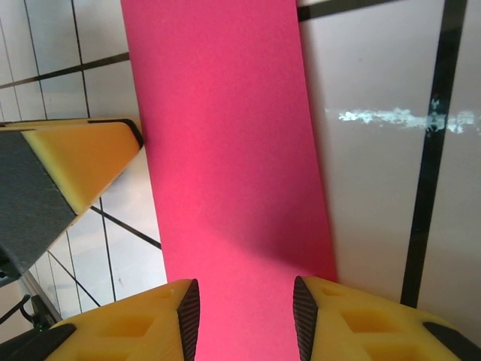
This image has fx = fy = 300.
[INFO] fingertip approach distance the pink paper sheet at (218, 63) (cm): 4.7
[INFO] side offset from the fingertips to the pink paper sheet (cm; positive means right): -1.0
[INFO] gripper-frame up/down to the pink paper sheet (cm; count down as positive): -6.3
